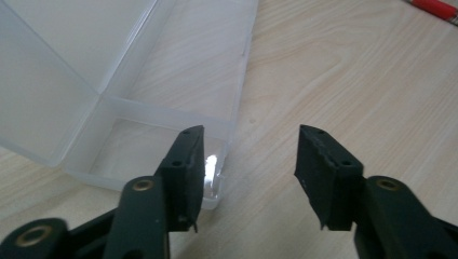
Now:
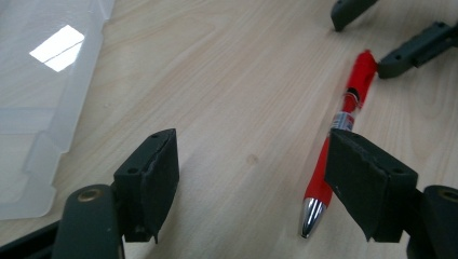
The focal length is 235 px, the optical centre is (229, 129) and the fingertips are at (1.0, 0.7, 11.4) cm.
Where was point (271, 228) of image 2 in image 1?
out of view
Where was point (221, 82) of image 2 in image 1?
[349, 118]
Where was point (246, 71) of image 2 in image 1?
[371, 111]
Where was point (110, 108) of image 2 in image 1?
[255, 123]
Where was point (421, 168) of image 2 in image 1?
out of view
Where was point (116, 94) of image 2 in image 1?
[258, 111]
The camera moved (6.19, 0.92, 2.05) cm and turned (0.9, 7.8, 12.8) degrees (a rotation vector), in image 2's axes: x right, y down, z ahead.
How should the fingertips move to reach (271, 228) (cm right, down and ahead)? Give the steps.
Match in image 1: out of view, so can't triangulate
Estimated depth ≈ 10.7 cm
Right of the camera = (x - centre x) × depth / focal length = (271 - 229) × 10.7 / 235 = 1.9 cm
Down from the camera = (y - centre y) × depth / focal length = (228 - 129) × 10.7 / 235 = 4.5 cm
Offset = (right, down, depth) - fingertips = (1.9, 4.5, 10.7) - (1.0, 0.7, 11.4) = (0.9, 3.8, -0.7) cm
Would the fingertips close on that exact spot? no
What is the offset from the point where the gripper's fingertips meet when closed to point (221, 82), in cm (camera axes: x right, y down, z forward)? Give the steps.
Match in image 1: (349, 118)
Lens distortion: small
With the camera's turn undone = (349, 118) rotated by (-0.9, -7.8, -12.8) degrees = (307, 101)
Shift in x = 307 - 221 = 86 px
Pixels from centre = 307 - 229 = 78 px
Depth = (focal length × move right - pixels from centre × move ahead) / shift = (235 × 6.19 - 78 × 2.05) / 86 = (1454.65 - 159.9) / 86 = 1294.75 / 86 = 15.1 cm
Right of the camera = (x - centre x) × depth / focal length = (221 - 229) × 15.1 / 235 = -0.5 cm
Down from the camera = (y - centre y) × depth / focal length = (82 - 129) × 15.1 / 235 = -3.0 cm
Offset = (right, down, depth) - fingertips = (-0.5, -3.0, 15.1) - (1.0, 0.7, 11.4) = (-1.5, -3.7, 3.7) cm
Would the fingertips close on that exact spot? no
